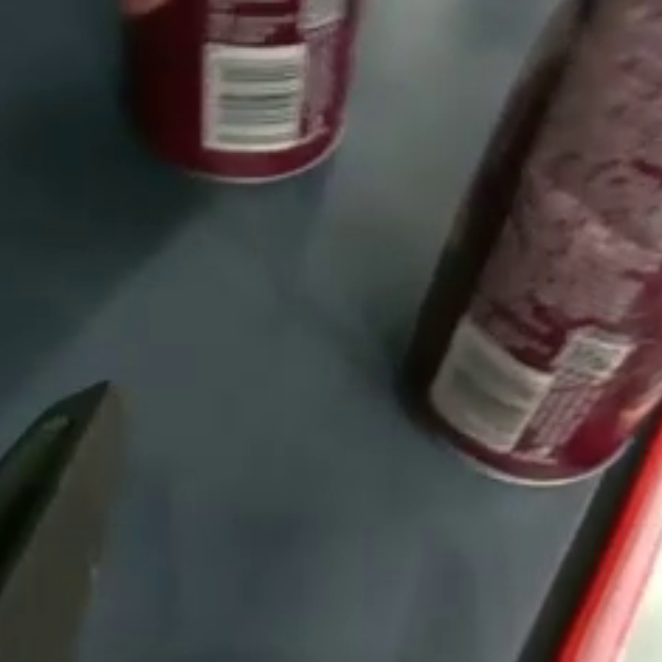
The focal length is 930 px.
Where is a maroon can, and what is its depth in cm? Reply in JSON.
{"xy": [235, 4], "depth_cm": 21.7}
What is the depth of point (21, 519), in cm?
9.7
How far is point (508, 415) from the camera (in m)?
0.213
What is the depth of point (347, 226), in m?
0.262
